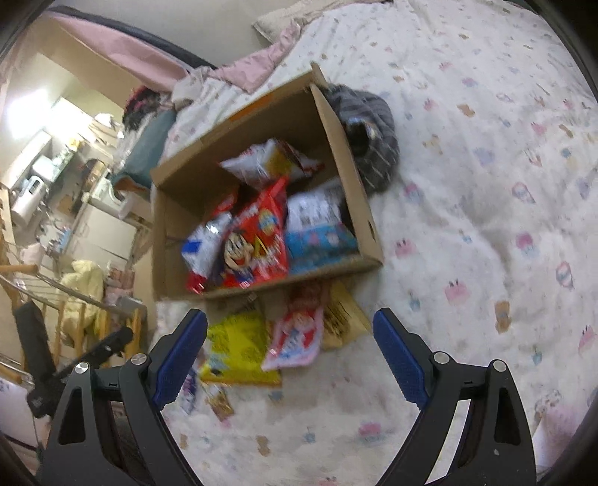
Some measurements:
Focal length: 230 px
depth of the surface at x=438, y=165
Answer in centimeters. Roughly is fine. 21 cm
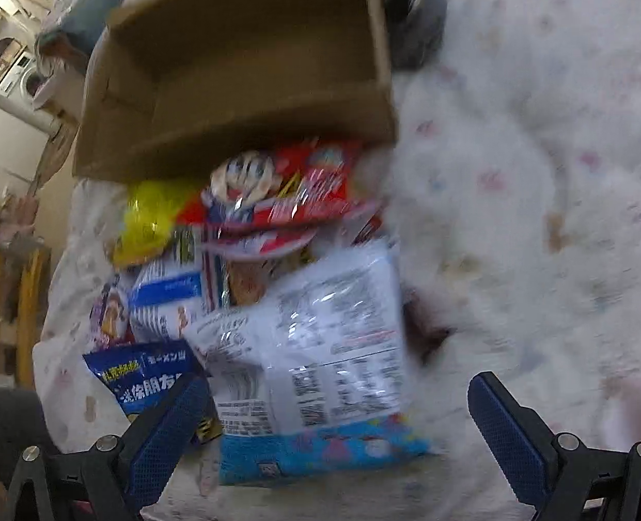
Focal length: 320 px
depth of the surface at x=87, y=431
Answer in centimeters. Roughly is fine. 23 cm
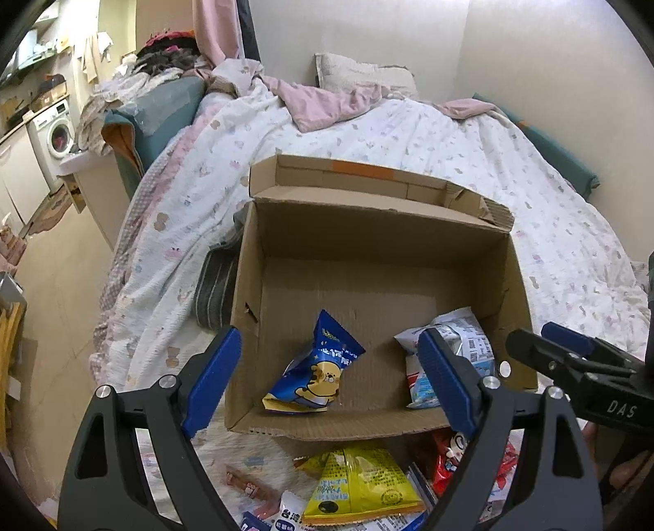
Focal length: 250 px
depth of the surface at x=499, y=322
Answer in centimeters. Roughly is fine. 24 cm
